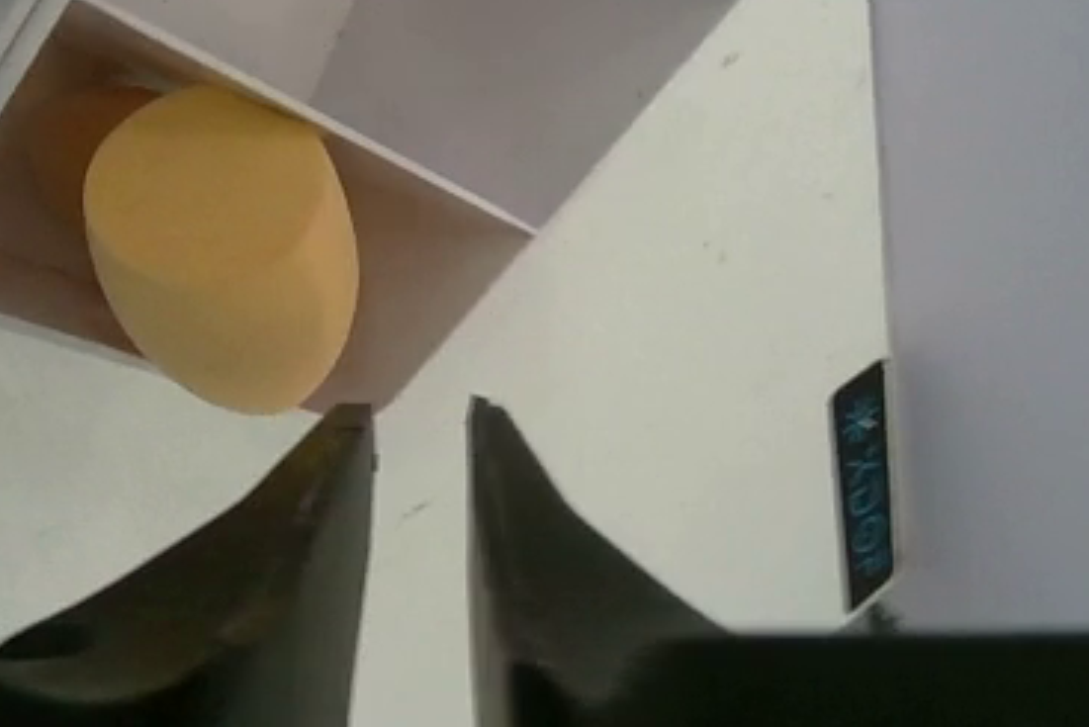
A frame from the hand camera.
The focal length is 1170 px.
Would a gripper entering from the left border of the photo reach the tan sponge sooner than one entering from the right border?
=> yes
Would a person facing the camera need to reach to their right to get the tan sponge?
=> yes
